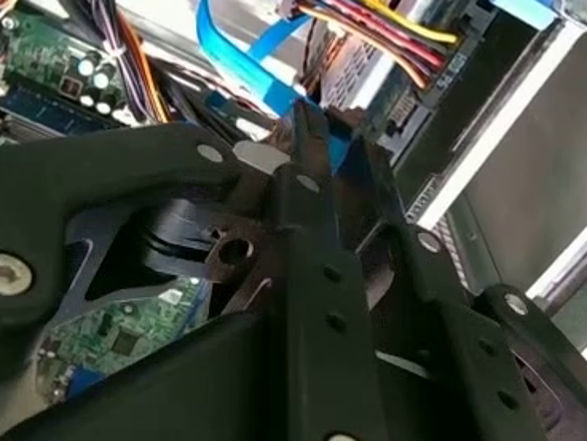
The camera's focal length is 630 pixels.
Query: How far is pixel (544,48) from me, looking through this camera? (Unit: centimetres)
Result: 17.7 centimetres.
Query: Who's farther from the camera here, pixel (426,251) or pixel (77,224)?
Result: Pixel (426,251).
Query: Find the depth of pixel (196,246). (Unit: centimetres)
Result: 11.5 centimetres.
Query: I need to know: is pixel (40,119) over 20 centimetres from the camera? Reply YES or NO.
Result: YES.
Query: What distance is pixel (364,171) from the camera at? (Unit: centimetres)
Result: 14.7 centimetres.
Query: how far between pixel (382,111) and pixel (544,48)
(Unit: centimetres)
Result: 4.9 centimetres.
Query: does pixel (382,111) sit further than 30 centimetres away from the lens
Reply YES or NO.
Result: NO.
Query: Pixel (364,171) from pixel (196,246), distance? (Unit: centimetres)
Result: 4.9 centimetres.
